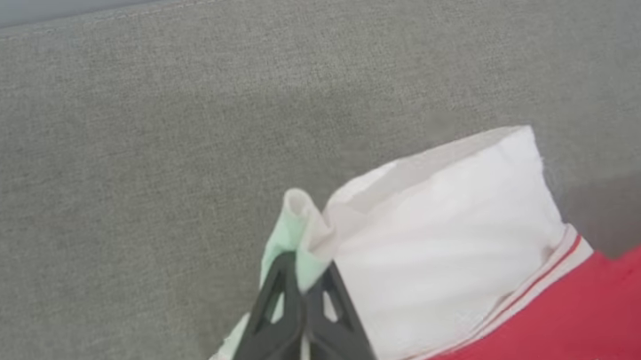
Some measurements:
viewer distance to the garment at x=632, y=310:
23.7 cm
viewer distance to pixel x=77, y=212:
21.4 cm
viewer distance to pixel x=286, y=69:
25.3 cm
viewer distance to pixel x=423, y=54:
27.6 cm
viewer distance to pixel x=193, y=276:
21.9 cm
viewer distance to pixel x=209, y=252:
22.3 cm
